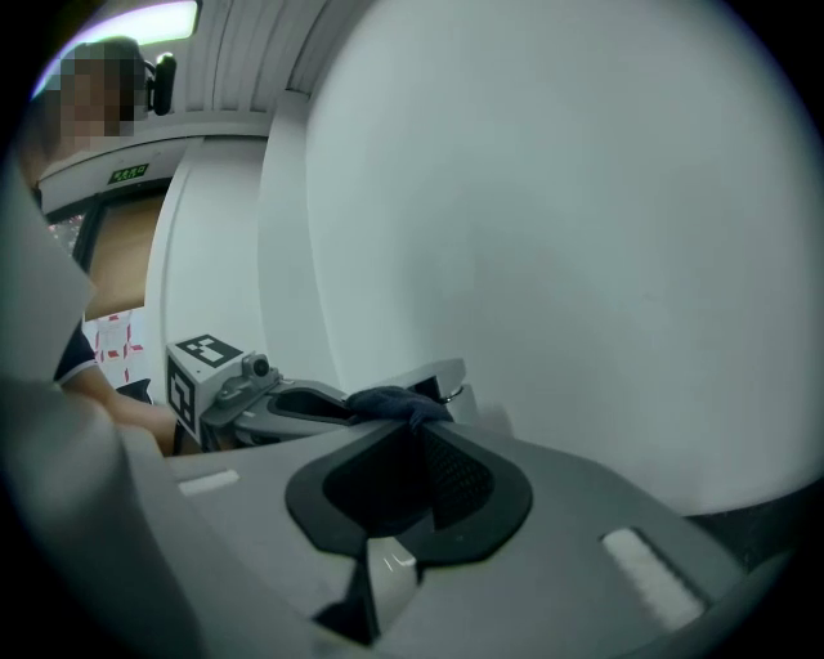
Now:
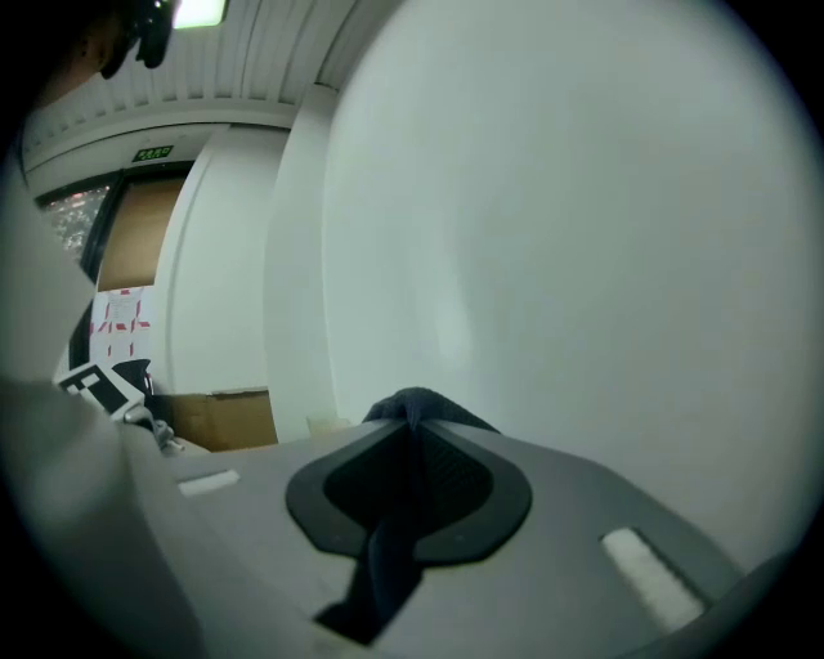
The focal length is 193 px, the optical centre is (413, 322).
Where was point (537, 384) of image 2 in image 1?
[523, 302]
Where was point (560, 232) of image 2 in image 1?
[521, 192]
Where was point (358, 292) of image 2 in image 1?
[358, 276]
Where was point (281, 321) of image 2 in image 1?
[280, 318]
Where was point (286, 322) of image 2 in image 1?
[285, 319]
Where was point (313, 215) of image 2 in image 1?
[299, 216]
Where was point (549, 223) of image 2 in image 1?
[512, 187]
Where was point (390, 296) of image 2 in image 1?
[391, 270]
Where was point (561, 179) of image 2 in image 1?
[518, 156]
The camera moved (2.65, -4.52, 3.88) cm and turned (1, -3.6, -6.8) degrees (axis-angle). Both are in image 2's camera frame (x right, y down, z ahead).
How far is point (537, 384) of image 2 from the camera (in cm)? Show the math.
Same point in image 1: (523, 302)
Lens distortion: too large to triangulate
Estimated depth ~ 11.6 cm
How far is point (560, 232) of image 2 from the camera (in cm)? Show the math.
Same point in image 1: (521, 192)
Lens distortion: too large to triangulate
Estimated depth ~ 9.8 cm
